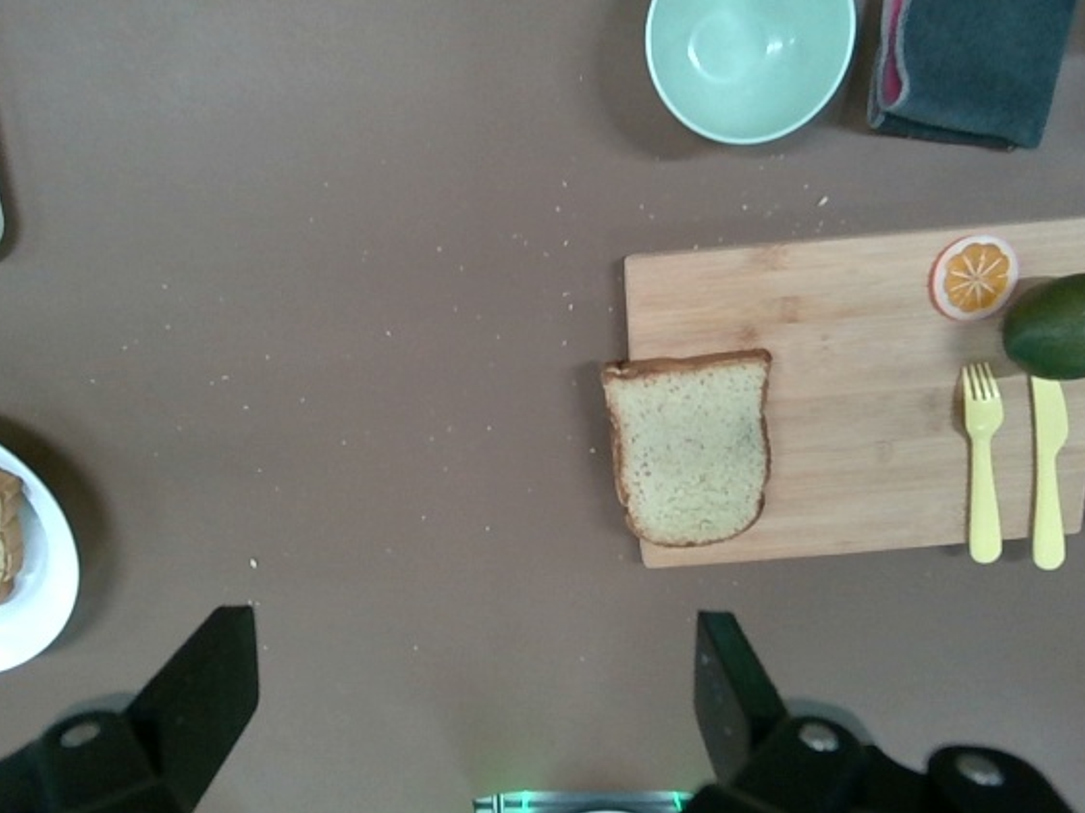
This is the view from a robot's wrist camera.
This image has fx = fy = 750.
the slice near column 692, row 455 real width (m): 0.108
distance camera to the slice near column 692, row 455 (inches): 20.5
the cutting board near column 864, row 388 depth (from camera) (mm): 522
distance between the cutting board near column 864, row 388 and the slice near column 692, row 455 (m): 0.130
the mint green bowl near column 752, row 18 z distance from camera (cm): 45.5
